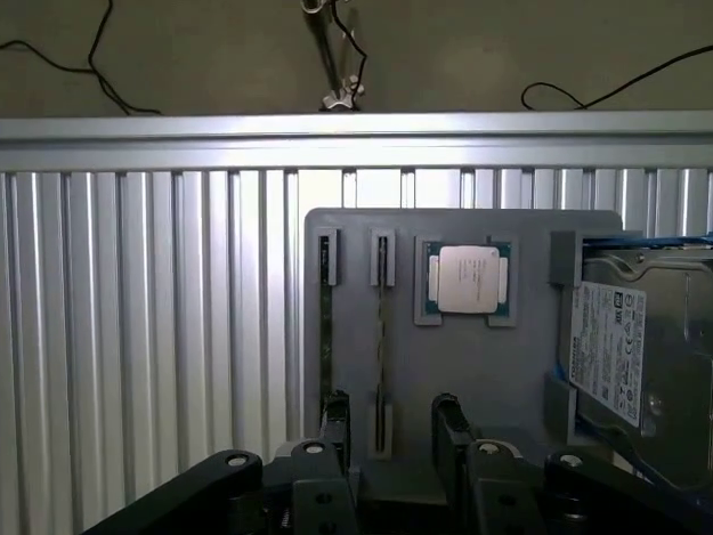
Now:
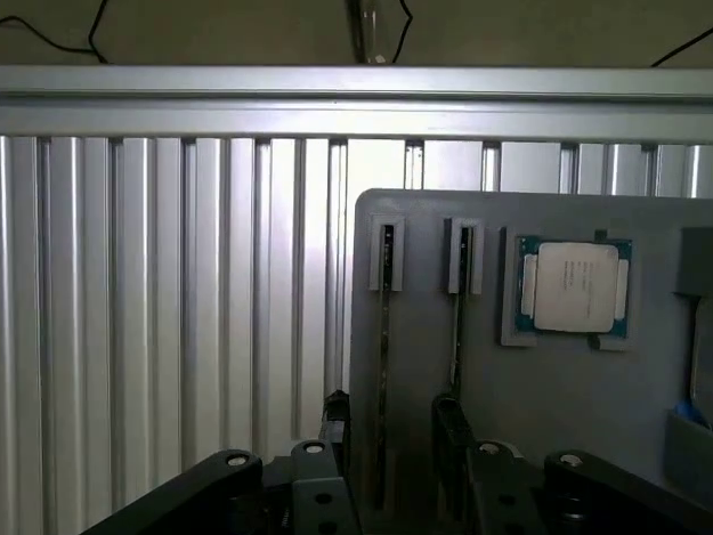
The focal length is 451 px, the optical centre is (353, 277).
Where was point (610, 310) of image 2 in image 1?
[495, 296]
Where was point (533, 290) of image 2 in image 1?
[436, 282]
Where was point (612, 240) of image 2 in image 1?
[495, 242]
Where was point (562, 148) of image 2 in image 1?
[463, 172]
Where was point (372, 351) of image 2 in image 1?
[319, 332]
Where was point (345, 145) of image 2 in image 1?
[296, 174]
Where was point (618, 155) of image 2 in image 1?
[505, 176]
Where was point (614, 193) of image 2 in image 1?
[502, 206]
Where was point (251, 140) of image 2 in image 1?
[224, 172]
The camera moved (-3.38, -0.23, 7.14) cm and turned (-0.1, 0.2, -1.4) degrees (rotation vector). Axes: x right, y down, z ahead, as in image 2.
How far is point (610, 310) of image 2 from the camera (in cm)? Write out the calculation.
Match in image 1: (495, 296)
Lens distortion: small
With the camera's turn undone = (495, 296) rotated by (0.1, -0.2, 1.4) degrees = (493, 299)
Disparity in x = 493 - 610 = -117 px
Pixels from centre = 493 - 353 = 140 px
Depth = (focal length * move right - pixels from centre * move ahead) / disparity = (451 * (-3.38) - 140 * 7.14) / (-117) = (-1524.38 - 999.6) / (-117) = -2523.98 / (-117) = 21.6 cm
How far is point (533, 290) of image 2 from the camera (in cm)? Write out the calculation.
Match in image 1: (436, 282)
Lens distortion: small
With the camera's turn undone = (436, 282) rotated by (0.1, -0.2, 1.4) degrees = (434, 283)
Disparity in x = 434 - 533 = -99 px
Pixels from centre = 434 - 353 = 81 px
Depth = (focal length * move right - pixels from centre * move ahead) / disparity = (451 * (-3.38) - 81 * 7.14) / (-99) = (-1524.38 - 578.34) / (-99) = -2102.72 / (-99) = 21.2 cm
